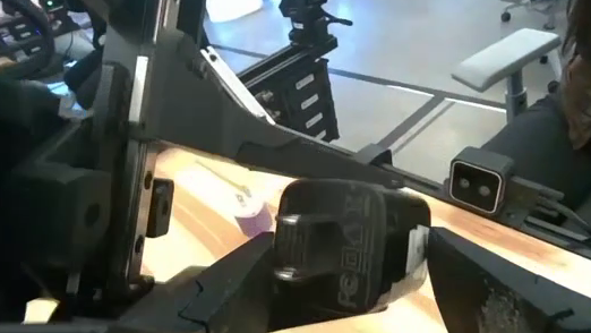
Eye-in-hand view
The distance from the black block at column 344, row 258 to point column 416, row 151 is 175.4 centimeters.
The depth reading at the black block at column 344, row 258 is 9.2 centimeters.
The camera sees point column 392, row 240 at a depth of 9.2 centimeters.
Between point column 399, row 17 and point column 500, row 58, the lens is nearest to point column 500, row 58.
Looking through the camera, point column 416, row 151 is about 174.7 centimeters away.
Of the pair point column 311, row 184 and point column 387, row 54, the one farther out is point column 387, row 54.
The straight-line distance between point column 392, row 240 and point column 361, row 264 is 1.0 centimeters.
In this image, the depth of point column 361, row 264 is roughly 9.0 centimeters.
